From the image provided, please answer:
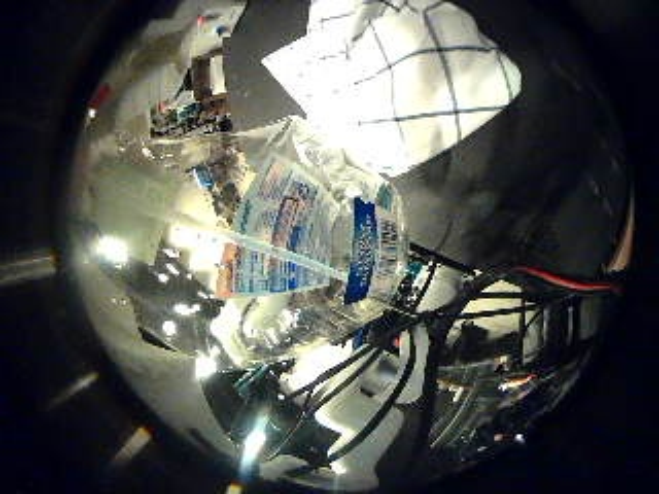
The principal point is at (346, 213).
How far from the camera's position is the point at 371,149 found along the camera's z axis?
18.4 centimetres

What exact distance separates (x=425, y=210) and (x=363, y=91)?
18.5 cm

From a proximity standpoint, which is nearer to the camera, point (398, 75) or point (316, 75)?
point (398, 75)

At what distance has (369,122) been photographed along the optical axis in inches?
6.44

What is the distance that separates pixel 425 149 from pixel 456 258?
196 millimetres

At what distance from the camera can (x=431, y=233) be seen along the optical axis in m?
0.23

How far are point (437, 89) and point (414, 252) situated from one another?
14.61 inches

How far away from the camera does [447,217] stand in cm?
20.4

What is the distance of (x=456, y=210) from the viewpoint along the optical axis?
0.19 meters

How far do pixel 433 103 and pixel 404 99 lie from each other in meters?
0.03

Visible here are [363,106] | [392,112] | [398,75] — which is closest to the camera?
[398,75]

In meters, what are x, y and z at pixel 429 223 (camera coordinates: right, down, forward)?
(0.123, 0.022, 0.229)

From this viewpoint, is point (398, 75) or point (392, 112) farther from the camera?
point (392, 112)

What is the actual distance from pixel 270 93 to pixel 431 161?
372 mm

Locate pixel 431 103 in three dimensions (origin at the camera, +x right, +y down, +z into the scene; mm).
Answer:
(71, -94, 111)

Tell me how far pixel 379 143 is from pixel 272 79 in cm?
30.8

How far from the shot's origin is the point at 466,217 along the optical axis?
0.19m

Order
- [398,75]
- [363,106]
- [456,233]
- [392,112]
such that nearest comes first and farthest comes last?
[398,75] → [392,112] → [363,106] → [456,233]

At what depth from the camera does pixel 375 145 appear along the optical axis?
0.18m

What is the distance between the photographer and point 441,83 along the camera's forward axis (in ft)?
0.31

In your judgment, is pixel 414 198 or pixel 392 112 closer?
pixel 392 112

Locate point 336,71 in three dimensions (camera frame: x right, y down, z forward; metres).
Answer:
(-0.020, -0.177, 0.155)

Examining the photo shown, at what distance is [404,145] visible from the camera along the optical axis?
15.5cm
